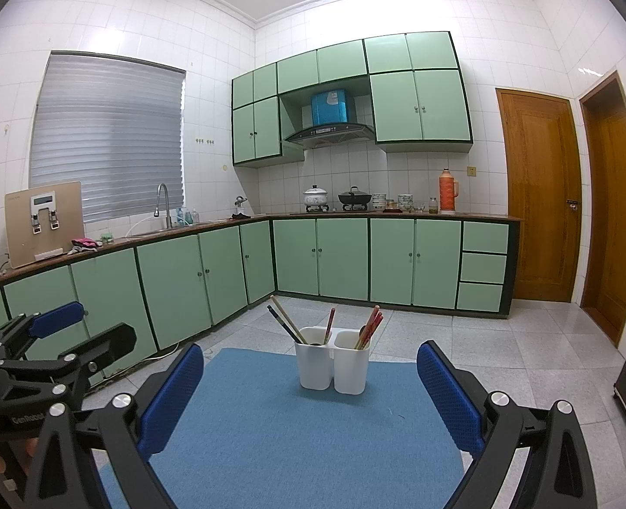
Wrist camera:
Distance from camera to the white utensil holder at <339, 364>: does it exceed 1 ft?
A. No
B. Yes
B
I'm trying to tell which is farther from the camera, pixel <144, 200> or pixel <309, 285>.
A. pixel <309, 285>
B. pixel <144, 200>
A
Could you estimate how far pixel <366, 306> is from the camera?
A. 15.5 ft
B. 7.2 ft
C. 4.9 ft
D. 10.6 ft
B
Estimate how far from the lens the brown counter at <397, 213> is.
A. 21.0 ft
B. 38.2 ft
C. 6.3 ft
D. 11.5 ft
C
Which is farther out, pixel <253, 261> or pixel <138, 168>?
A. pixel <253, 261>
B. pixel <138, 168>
A
